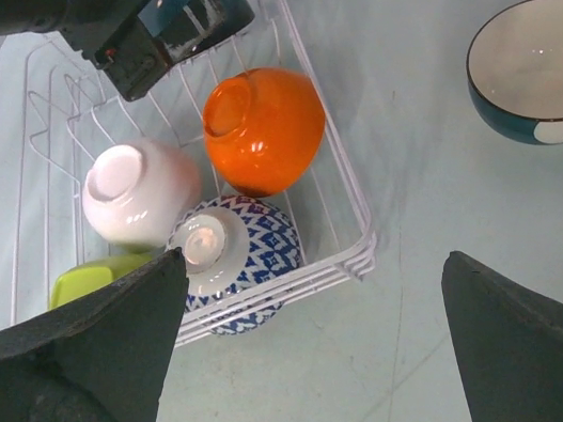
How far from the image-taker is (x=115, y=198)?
39.6 centimetres

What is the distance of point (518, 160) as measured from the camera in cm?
35.4

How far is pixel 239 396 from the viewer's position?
1.211 feet

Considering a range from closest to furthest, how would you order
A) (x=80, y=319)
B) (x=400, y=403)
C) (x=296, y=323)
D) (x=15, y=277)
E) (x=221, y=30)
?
(x=80, y=319) < (x=400, y=403) < (x=296, y=323) < (x=221, y=30) < (x=15, y=277)

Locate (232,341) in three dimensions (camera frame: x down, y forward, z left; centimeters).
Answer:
(10.9, 39.1, 4.0)

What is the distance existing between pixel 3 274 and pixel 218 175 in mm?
273

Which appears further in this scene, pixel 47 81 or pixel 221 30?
pixel 47 81

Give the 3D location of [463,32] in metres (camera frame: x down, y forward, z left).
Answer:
(-0.170, 0.423, -0.173)

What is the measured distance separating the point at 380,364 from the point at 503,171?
0.592 ft

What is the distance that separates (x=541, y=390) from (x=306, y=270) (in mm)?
184

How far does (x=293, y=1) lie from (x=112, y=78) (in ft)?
0.917

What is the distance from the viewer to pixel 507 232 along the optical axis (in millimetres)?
337

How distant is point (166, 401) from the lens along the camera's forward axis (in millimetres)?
393

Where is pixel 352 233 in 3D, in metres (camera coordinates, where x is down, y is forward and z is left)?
(0.019, 0.387, -0.060)

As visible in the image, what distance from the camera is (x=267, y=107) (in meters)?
0.357

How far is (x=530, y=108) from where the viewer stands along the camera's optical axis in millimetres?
365

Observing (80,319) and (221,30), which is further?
(221,30)

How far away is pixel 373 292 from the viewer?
14.16 inches

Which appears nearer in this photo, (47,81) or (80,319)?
(80,319)

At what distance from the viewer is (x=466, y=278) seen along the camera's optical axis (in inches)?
4.80

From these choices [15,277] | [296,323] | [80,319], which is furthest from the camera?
[15,277]

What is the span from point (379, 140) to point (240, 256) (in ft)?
0.558

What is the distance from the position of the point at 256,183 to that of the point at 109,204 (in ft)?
0.413
